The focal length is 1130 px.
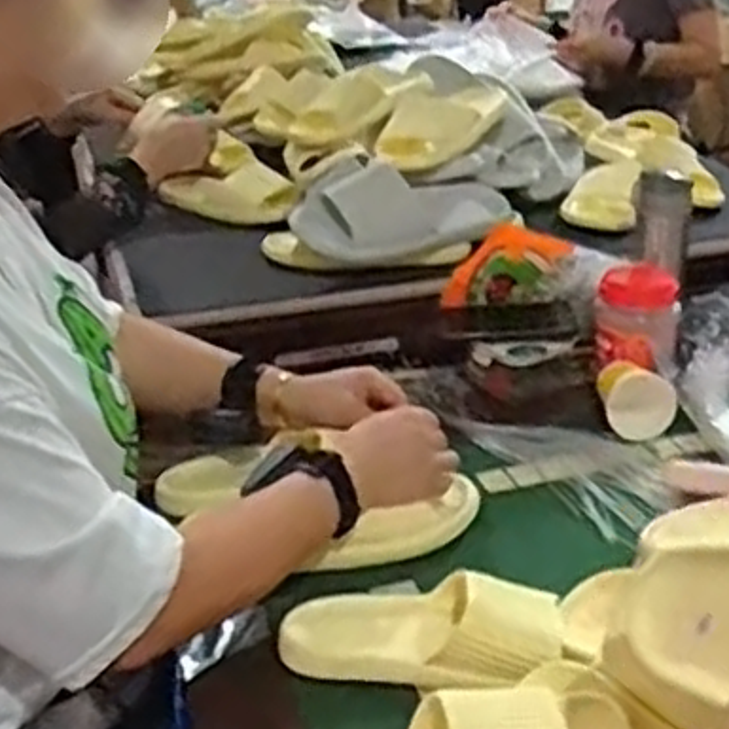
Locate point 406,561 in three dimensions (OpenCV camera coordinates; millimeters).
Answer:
(36, 164, 953)

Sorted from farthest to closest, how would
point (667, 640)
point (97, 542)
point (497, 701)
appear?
point (97, 542), point (497, 701), point (667, 640)

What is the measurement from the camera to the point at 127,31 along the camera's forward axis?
281.4cm

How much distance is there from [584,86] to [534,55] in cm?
11.0

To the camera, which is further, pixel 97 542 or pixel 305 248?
pixel 305 248

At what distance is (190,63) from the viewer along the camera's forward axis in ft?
6.134

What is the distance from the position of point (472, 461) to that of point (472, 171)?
1.283 feet

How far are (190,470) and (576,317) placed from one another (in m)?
0.450

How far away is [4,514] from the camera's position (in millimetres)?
732

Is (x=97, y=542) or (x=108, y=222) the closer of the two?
(x=97, y=542)

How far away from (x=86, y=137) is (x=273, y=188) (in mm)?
443

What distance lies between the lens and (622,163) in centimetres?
143.9

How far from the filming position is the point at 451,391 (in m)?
1.253

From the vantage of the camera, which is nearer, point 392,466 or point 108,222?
point 392,466

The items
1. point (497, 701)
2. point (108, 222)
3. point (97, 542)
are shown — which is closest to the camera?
point (497, 701)

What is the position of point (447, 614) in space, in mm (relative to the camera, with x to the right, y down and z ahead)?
(62, 184, 842)

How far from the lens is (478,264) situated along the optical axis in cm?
120.2

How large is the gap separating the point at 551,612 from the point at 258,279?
64.8cm

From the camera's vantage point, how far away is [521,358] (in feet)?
3.858

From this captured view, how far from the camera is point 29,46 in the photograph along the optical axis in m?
0.821

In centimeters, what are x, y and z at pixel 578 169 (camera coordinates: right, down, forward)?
(29.5, -26.9, 152.6)

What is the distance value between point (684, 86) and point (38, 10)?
154.4 cm

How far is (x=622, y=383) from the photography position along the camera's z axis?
3.676ft
